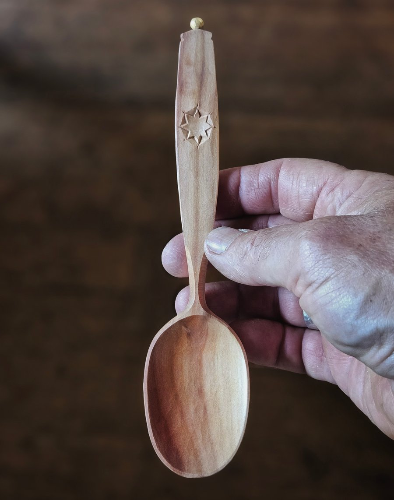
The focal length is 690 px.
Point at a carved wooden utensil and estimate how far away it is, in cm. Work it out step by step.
Location: (196, 334)
Endpoints: (196, 23), (196, 474)
Apparent span = 474 - 23 = 451 px
Actual span ≈ 18.2 cm
Depth = focal length × actual span / apparent span = 690 × 18.2 / 451 = 27.8 cm
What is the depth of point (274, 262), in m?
0.241
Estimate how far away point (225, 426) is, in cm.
27.5
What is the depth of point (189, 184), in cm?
27.6
